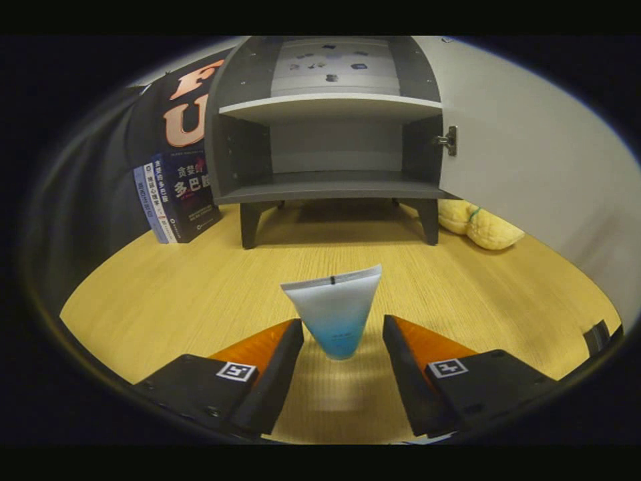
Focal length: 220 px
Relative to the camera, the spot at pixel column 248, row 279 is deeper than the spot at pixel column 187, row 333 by 9.0 cm.
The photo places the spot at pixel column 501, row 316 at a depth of 17.0 cm.
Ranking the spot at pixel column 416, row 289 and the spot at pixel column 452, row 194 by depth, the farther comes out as the spot at pixel column 452, row 194.
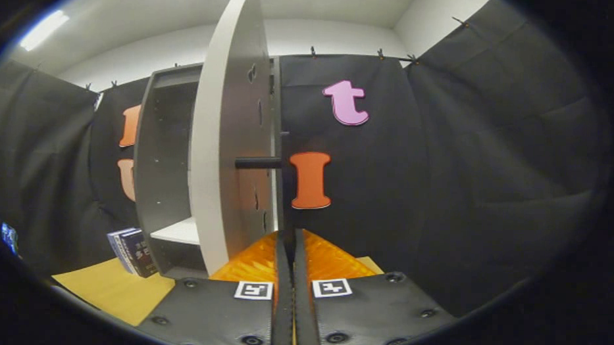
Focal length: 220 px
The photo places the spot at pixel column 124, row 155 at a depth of 86.2 cm.
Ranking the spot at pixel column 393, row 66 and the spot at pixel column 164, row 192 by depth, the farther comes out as the spot at pixel column 393, row 66.
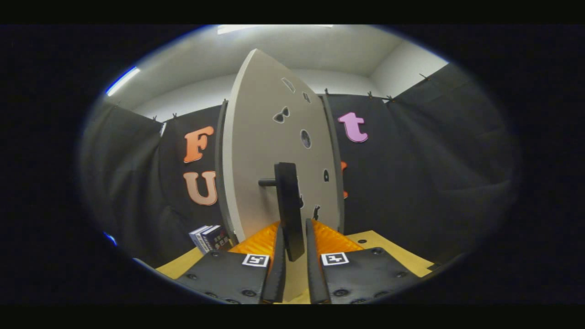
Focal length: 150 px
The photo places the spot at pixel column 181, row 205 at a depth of 84.4 cm.
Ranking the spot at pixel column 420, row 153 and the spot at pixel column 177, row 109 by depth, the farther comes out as the spot at pixel column 177, row 109.
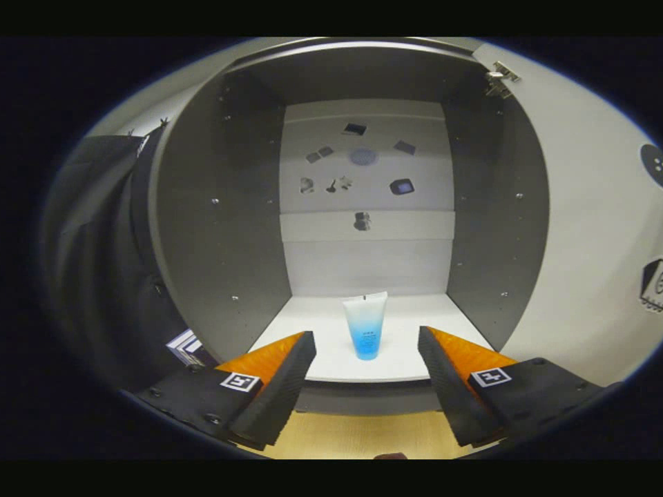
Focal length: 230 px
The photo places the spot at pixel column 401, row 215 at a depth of 41.5 cm.
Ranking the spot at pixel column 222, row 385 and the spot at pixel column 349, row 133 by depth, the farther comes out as the spot at pixel column 349, row 133.
